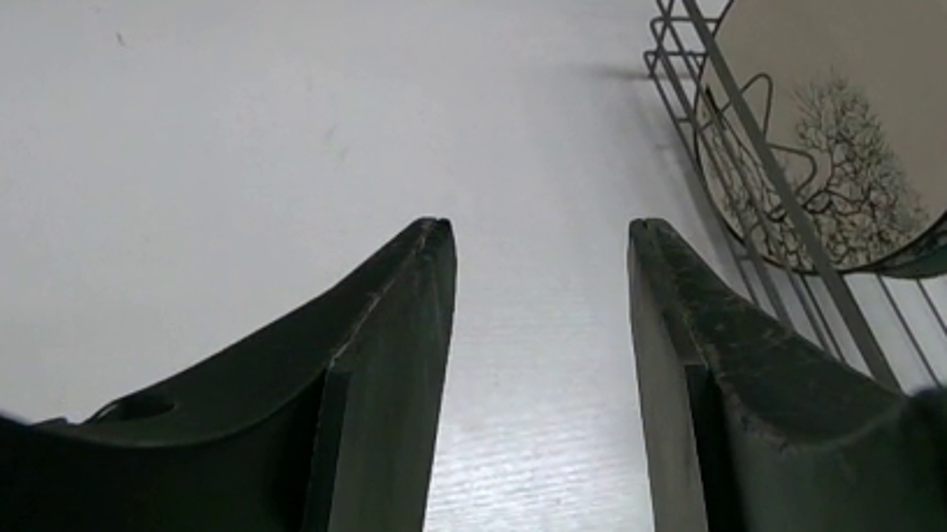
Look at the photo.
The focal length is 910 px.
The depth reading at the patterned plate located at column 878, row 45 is 50.6 cm.
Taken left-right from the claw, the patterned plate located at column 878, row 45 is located 17.7 cm right.
